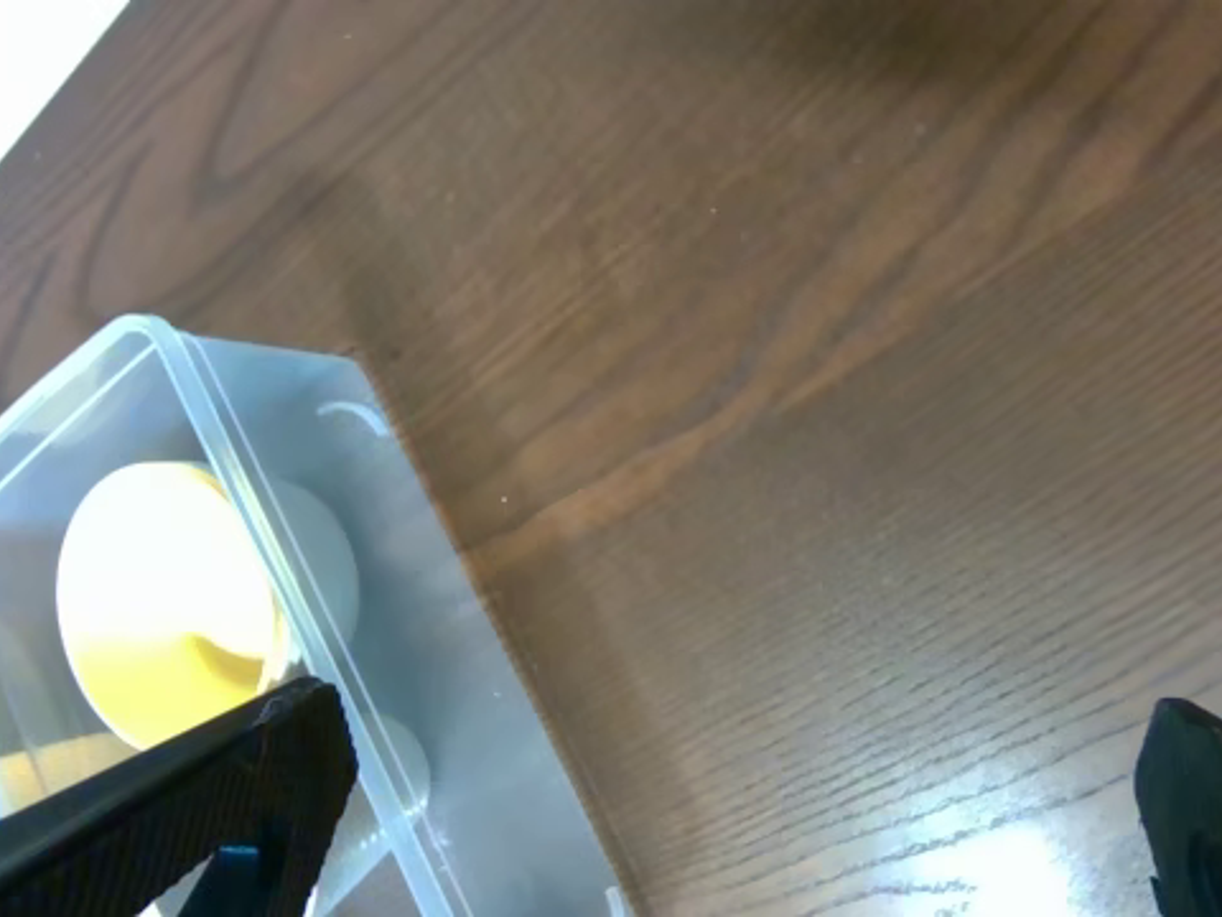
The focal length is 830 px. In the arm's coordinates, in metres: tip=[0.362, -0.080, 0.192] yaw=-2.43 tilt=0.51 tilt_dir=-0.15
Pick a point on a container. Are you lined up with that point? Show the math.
Container: at (477, 867)
Spot straight below the gripper: (936, 530)
Offset right in the image ≈ -0.195 m
Offset up in the image ≈ -0.160 m
Image right, in the arm's axes = (cos(yaw), sin(yaw)) = (cos(-2.43), sin(-2.43)) = (-0.757, -0.653)
Image up, in the arm's axes = (-sin(yaw), cos(yaw)) = (0.653, -0.757)
Move = offset right × image right + offset up × image up = -0.195 × (-0.757, -0.653) + (-0.160) × (0.653, -0.757) = (0.043, 0.248) m
Target = tip + move = (0.362, -0.080) + (0.043, 0.248) = (0.405, 0.168) m
Length of the move = √(0.043² + 0.248²) = 0.252 m
Lined up (within 0.02 m)? 0.252 ≥ 0.02, so no
